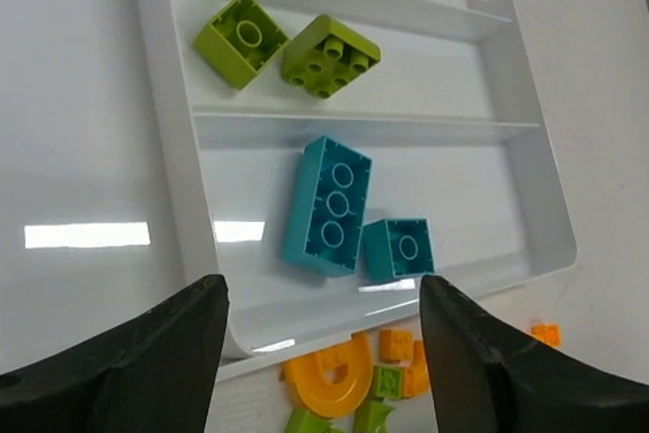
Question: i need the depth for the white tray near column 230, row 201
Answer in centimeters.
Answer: About 25.0 centimeters.

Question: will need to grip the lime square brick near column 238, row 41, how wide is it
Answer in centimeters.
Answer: About 3.7 centimeters.

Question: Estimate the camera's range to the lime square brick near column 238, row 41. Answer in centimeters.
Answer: About 24.6 centimeters.

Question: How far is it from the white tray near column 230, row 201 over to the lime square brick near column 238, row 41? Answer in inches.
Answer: About 3.0 inches.

